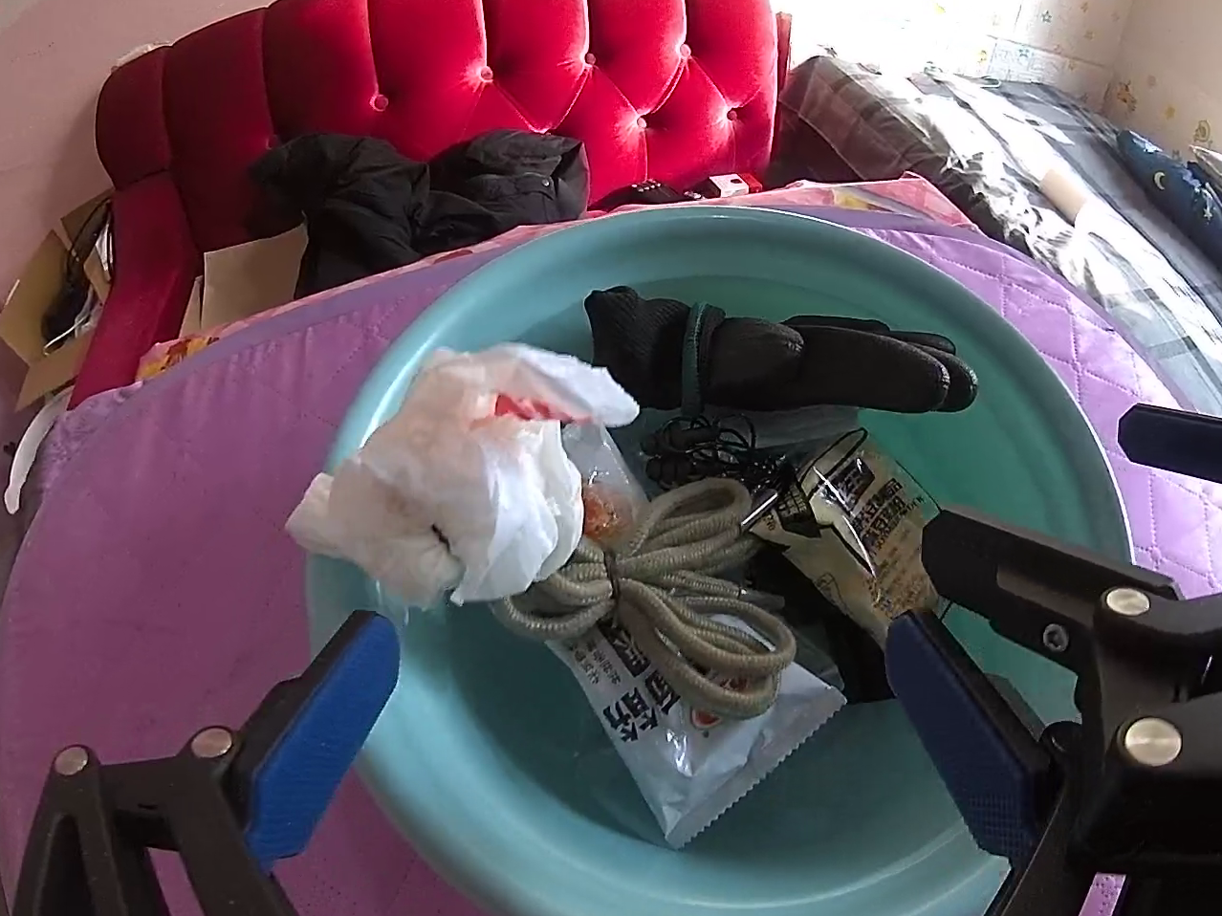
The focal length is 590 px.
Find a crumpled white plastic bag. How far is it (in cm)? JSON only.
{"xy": [466, 474], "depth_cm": 12.0}
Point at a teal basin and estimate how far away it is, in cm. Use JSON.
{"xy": [647, 233], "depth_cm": 23.2}
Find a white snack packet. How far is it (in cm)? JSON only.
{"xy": [696, 741], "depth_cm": 16.1}
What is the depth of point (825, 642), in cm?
20.4
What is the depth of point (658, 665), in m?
0.157
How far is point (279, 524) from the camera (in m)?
0.247
